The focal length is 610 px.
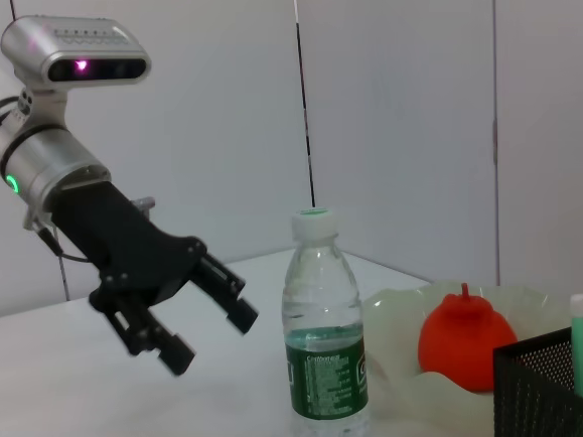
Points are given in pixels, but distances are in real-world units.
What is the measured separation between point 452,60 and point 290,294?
0.38m

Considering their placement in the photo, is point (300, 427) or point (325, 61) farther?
point (325, 61)

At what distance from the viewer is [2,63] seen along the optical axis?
0.80m

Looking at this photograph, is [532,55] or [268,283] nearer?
[532,55]

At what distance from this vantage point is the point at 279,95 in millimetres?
966

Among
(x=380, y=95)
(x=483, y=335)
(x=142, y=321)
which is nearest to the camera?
(x=142, y=321)

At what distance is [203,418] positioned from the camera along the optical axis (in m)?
0.52

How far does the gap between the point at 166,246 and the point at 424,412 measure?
23.5 cm

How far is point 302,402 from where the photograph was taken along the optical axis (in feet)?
1.45

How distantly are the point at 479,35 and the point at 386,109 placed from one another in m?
0.19

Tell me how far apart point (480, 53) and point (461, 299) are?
0.889ft

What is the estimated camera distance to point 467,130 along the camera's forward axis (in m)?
0.68

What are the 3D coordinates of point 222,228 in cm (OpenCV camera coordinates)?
(-11.0, 1.5, 96.6)

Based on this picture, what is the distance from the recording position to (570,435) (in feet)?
0.98

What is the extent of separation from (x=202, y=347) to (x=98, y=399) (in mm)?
125

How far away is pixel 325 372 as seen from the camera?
43.1cm

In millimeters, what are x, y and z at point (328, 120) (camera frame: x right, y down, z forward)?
(57, -151, 935)

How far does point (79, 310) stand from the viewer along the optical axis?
2.711 ft

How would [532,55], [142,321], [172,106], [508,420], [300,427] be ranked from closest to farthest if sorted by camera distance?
1. [508,420]
2. [142,321]
3. [300,427]
4. [532,55]
5. [172,106]

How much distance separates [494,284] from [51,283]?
23.53 inches

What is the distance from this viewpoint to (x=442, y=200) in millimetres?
739

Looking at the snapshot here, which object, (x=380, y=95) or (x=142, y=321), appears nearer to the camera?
(x=142, y=321)

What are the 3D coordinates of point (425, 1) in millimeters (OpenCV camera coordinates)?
(152, -247, 696)
